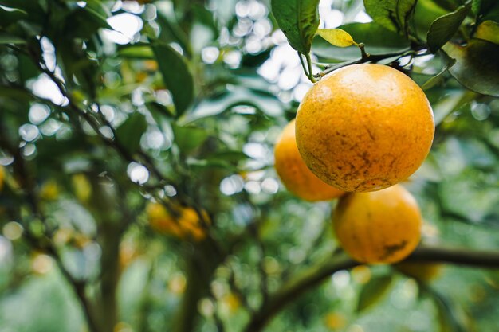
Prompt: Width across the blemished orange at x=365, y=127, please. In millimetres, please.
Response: About 71 millimetres, judging by the image.

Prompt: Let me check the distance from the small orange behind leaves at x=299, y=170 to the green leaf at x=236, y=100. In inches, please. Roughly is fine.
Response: Roughly 3 inches in a straight line.

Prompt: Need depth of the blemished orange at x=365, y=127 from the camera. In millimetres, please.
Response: 336 millimetres from the camera.

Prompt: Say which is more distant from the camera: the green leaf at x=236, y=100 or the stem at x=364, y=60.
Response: the green leaf

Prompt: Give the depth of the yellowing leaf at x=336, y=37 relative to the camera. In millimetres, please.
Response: Approximately 346 millimetres.

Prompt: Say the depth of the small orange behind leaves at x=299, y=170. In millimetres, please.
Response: The small orange behind leaves at x=299, y=170 sits about 440 millimetres away.

